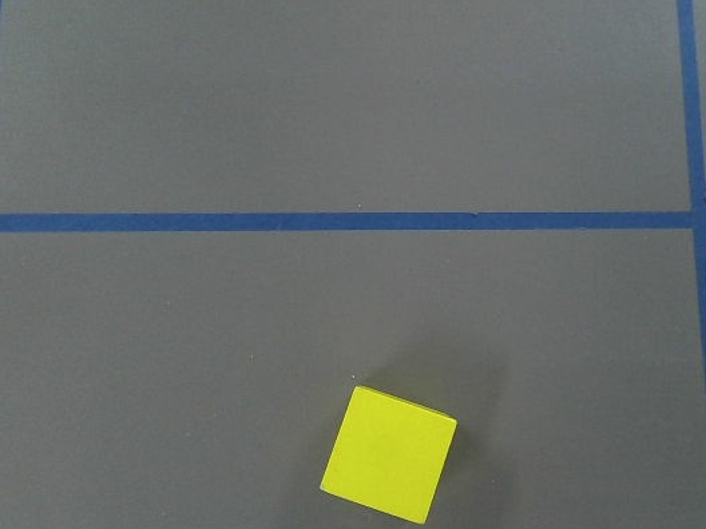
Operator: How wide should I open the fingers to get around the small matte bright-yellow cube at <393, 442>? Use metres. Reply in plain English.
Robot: The estimated width of the small matte bright-yellow cube at <393, 442> is 0.050 metres.
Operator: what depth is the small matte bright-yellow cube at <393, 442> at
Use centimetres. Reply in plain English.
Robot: Along the camera's viewing axis, the small matte bright-yellow cube at <393, 442> is 28.7 centimetres out.
